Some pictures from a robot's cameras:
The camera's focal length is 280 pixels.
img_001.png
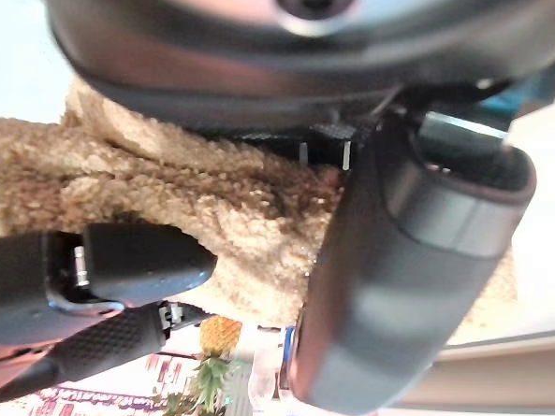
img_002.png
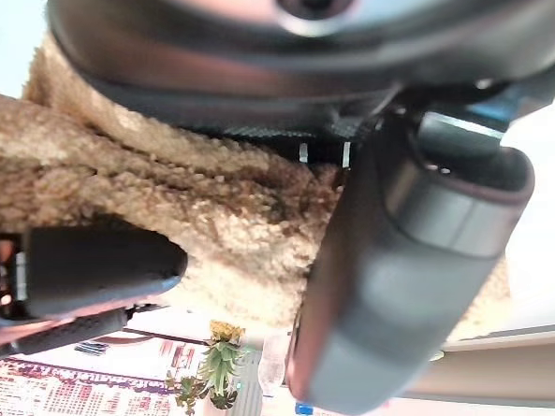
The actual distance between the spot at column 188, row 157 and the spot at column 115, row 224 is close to 1in.
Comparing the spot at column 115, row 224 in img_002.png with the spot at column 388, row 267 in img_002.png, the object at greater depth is the spot at column 115, row 224 in img_002.png.
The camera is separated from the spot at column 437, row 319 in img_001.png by 2in.
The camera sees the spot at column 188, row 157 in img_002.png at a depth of 3in.
